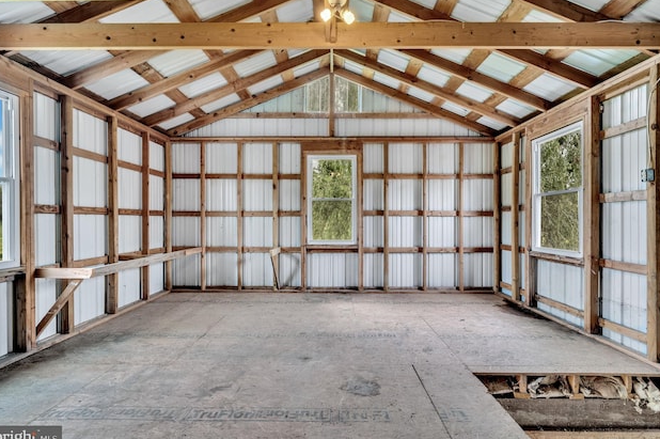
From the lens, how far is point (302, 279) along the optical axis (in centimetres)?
720

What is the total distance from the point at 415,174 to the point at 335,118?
1.99m

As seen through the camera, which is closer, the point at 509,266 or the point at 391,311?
the point at 391,311

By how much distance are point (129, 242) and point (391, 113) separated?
542 centimetres

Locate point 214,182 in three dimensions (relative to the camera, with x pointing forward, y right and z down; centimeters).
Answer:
(730, -237, -76)

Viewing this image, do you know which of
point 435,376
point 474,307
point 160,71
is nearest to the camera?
point 435,376

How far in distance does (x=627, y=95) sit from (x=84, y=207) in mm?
6943

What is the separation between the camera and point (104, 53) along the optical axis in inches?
168

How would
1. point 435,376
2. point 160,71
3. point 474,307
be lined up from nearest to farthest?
point 435,376 < point 160,71 < point 474,307

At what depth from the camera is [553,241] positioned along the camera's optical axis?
223 inches

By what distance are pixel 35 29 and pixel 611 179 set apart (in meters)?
6.39

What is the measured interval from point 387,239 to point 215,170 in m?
3.77

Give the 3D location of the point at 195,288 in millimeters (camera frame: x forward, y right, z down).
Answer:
(7243, -2728, 1413)

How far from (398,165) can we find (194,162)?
417 cm

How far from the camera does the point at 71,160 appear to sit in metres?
4.51

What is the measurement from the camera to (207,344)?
411cm

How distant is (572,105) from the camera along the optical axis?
494cm

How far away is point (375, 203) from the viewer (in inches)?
285

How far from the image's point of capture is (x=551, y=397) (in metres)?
3.42

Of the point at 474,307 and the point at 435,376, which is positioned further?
the point at 474,307

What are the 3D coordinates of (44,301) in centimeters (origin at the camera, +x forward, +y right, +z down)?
(417, -335, 96)

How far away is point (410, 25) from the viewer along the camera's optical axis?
349 cm

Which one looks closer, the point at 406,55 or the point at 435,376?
the point at 435,376
